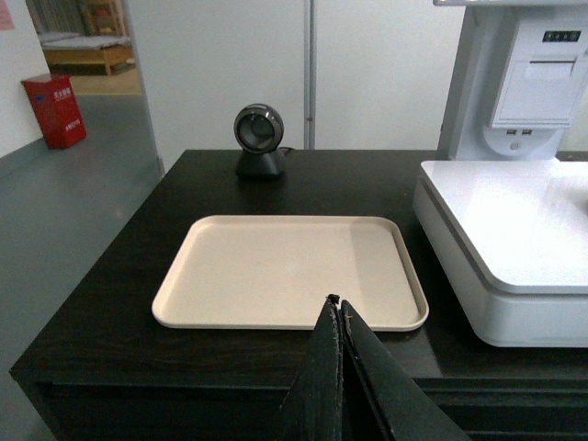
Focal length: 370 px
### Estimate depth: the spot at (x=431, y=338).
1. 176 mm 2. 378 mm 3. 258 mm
2.

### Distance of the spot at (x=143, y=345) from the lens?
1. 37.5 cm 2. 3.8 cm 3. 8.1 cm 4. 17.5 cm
1.

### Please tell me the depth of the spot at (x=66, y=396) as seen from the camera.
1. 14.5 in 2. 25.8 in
1.

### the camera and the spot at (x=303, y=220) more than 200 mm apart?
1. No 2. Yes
2.

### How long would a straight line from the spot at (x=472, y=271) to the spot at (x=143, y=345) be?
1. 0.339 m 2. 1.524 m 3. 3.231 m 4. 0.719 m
1.

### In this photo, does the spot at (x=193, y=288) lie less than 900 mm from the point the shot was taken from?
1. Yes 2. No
1.

